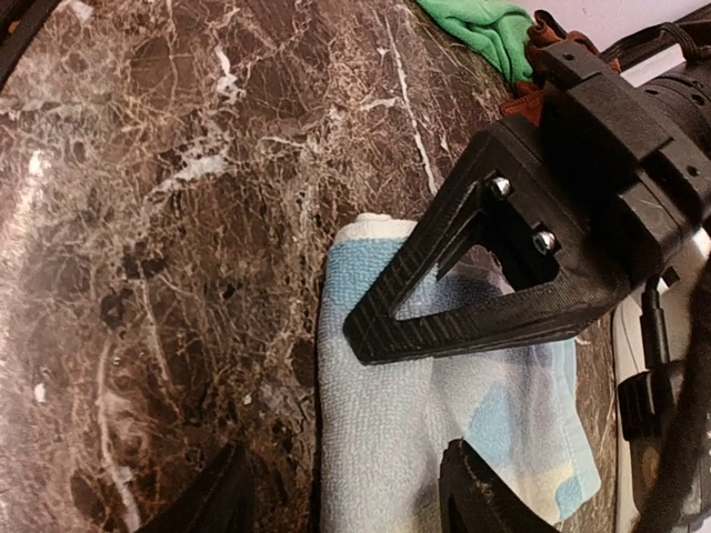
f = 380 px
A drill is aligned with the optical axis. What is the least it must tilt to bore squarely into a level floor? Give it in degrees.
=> About 41°.
